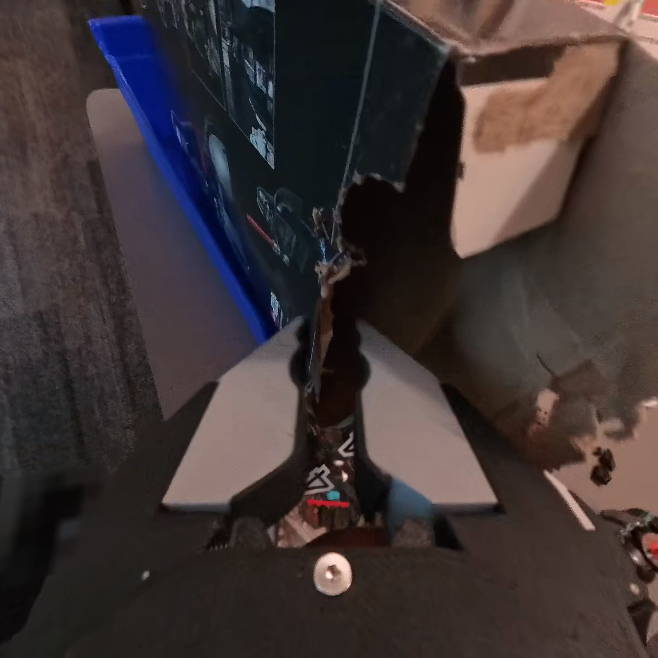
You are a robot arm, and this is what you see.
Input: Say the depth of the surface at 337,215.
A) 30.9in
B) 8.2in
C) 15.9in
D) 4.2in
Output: D
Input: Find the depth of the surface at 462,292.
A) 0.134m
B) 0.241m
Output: A
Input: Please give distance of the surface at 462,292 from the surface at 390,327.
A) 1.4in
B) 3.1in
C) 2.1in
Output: A
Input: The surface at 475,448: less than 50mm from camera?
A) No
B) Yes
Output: A
